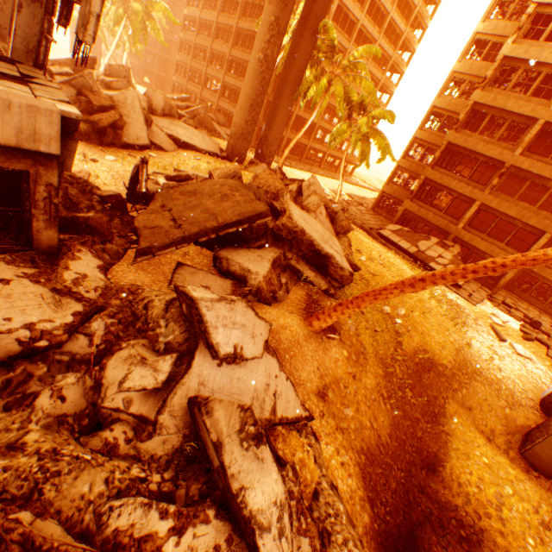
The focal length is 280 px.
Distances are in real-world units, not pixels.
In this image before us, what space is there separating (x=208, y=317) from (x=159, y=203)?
459cm

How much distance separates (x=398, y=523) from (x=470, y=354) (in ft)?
31.2

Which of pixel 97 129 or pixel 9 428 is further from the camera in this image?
pixel 97 129

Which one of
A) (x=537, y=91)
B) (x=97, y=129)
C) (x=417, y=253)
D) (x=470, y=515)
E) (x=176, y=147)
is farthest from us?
(x=537, y=91)

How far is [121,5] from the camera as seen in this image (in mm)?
26359

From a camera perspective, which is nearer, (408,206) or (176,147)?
(176,147)

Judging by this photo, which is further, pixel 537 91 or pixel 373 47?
pixel 537 91

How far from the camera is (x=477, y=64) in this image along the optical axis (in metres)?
24.9

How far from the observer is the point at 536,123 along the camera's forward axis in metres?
19.0

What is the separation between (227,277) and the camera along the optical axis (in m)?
7.92

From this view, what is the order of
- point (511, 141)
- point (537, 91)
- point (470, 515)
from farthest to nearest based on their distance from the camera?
point (511, 141)
point (537, 91)
point (470, 515)

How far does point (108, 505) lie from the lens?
2838mm

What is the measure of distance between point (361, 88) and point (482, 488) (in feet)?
81.3

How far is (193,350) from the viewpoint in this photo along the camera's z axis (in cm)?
477

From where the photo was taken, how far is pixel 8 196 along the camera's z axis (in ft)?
19.8

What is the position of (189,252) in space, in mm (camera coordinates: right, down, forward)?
(-2513, -688, 8000)

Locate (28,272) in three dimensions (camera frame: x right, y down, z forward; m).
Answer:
(-4.36, -0.07, 4.85)

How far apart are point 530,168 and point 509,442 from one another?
18.5 m

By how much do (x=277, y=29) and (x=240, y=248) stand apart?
17.6m

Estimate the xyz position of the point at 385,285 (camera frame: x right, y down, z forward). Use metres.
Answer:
(2.57, 0.23, 6.46)

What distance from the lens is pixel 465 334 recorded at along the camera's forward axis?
14.9 meters

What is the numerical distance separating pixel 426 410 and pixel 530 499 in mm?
3940

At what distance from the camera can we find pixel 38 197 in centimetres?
484
